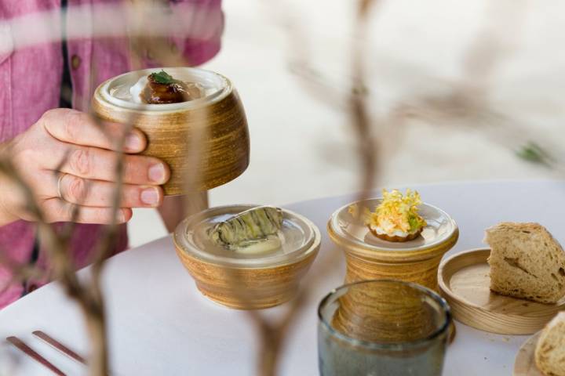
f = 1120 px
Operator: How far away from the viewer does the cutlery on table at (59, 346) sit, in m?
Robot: Approximately 0.865 m.
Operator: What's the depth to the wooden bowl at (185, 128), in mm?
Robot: It's 852 mm away.
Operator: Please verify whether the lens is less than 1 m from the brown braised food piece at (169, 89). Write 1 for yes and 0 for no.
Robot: 1
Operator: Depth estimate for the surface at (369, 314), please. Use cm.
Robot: Maybe 70.5 cm.
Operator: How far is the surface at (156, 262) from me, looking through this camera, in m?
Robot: Somewhere near 1.010 m.
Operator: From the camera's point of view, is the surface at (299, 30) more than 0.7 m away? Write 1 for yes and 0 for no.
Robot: 0
